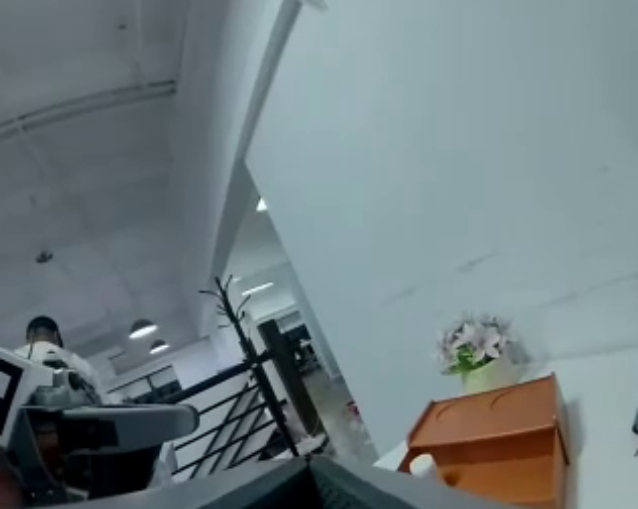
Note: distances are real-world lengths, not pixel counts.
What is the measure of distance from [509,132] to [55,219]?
14.810 feet

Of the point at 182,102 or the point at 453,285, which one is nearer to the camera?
the point at 453,285

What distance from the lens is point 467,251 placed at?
769 mm

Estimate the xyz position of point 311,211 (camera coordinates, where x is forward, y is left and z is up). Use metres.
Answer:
(1.389, 0.032, 0.198)

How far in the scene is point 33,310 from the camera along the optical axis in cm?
433.0

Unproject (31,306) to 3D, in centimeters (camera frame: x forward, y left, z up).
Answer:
(423.0, 527.8, -73.0)

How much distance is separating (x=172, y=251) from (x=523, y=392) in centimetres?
588.6

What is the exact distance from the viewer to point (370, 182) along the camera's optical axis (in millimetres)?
1020

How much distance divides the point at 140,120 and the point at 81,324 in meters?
4.880

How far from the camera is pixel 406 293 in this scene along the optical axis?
3.303ft

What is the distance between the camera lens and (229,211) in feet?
7.837

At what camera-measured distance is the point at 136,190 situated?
363.7cm

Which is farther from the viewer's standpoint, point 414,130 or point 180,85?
point 180,85

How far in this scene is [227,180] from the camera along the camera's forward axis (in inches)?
80.08

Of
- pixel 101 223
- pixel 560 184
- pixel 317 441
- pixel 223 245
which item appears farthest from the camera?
pixel 101 223

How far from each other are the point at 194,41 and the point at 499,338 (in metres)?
2.399

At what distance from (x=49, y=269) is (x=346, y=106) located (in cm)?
517.9

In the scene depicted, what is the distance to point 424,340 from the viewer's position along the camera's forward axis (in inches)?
38.65

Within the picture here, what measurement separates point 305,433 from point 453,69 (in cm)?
296.2

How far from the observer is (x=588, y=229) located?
0.500m

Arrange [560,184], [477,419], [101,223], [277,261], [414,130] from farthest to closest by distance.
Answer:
[277,261] → [101,223] → [414,130] → [560,184] → [477,419]

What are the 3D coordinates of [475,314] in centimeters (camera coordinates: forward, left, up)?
(78.2, -43.7, -15.5)

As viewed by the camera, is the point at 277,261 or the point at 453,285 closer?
the point at 453,285
